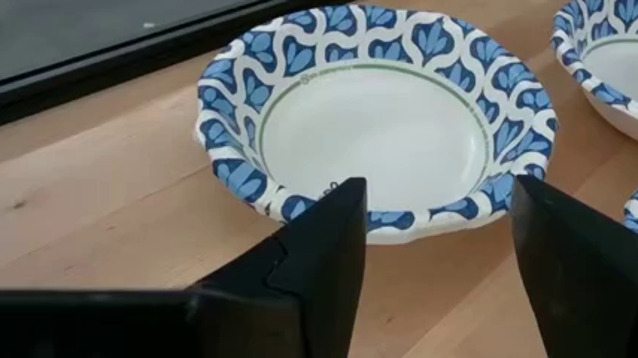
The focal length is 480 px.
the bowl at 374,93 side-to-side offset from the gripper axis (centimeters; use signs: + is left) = +2
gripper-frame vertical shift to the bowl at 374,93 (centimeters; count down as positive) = +3
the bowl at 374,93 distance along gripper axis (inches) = 7
